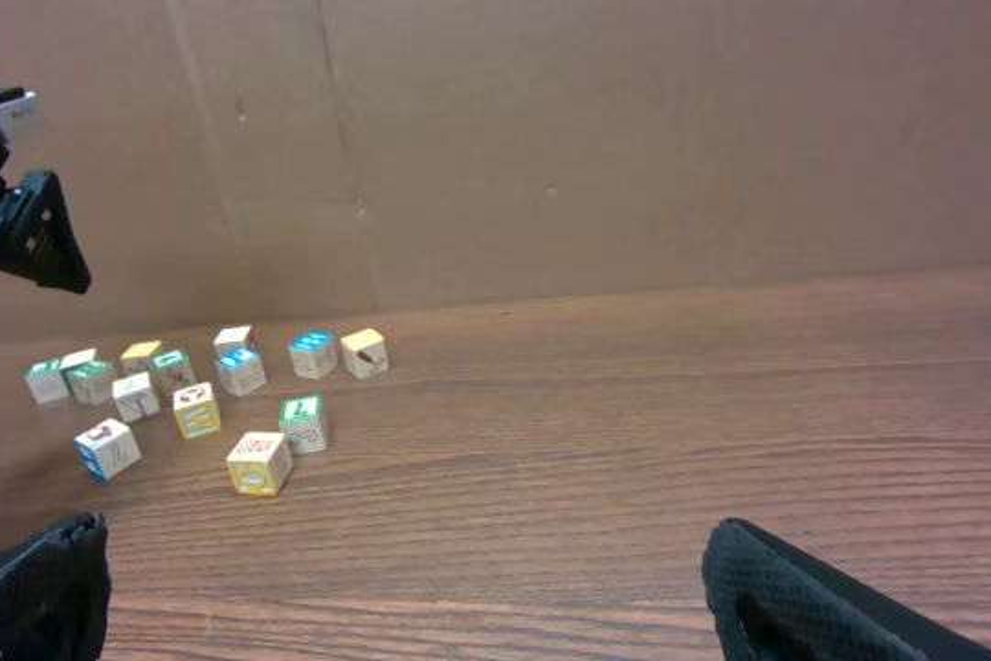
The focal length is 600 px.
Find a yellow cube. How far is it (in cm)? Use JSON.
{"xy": [195, 404], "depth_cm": 47.1}
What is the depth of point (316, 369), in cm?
53.4
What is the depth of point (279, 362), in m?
0.580
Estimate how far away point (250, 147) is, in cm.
59.9
